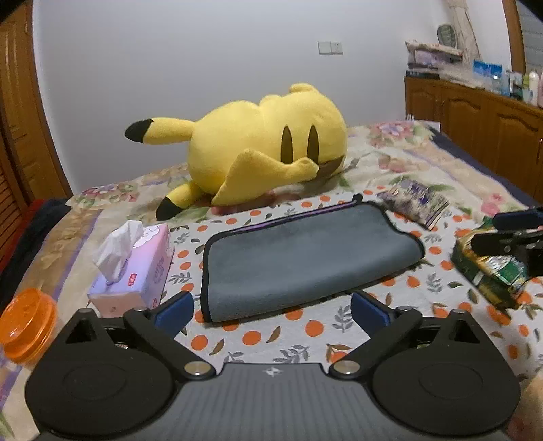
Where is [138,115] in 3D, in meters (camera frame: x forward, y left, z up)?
(1.277, 0.845, 0.746)

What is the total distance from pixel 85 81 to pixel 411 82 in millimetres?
2215

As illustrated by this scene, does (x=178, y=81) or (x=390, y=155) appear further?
(x=178, y=81)

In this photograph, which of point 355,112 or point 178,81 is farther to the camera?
point 355,112

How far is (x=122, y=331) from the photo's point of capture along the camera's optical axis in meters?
0.083

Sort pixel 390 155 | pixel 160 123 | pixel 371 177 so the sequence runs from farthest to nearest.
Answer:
pixel 390 155, pixel 371 177, pixel 160 123

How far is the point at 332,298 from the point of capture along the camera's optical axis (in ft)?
0.953

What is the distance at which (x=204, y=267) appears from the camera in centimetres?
35.1

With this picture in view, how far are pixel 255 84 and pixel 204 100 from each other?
32.6cm

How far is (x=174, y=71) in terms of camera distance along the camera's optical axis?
1.186m

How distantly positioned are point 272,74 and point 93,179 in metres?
1.400

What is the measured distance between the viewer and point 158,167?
1496 millimetres

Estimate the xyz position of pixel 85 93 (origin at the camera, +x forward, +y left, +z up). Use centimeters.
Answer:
(107.8, 121.0, 91.0)

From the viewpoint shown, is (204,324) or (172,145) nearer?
(204,324)

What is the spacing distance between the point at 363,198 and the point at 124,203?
653 millimetres

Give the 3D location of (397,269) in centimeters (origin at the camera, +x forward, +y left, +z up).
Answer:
(30.0, -16.0, -4.4)

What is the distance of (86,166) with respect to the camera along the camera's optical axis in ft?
4.418

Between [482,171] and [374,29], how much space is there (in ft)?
4.493

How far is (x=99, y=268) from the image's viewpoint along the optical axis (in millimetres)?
240

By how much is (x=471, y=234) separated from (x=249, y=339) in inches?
12.96

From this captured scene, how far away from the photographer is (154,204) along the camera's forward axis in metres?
0.632

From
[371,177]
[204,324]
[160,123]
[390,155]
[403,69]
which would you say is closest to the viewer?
[204,324]

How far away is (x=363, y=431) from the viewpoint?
1.45 inches
